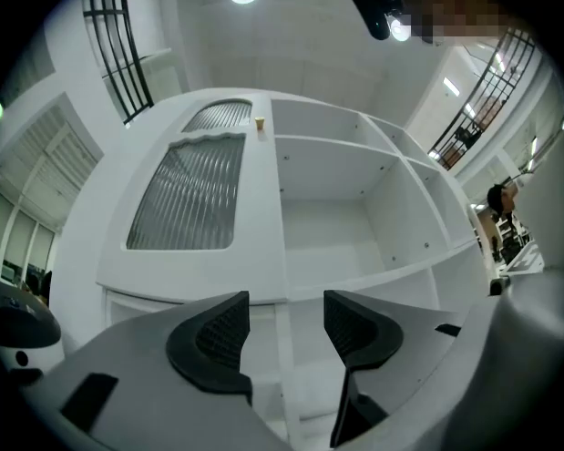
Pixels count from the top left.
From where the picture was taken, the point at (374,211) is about 45.9 cm away.
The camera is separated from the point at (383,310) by 4.8 cm.
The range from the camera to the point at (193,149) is 24.5 cm.
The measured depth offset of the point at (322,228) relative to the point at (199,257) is 31.1 cm.
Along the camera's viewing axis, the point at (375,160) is 34.3 cm out.
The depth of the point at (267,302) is 13.9 cm.
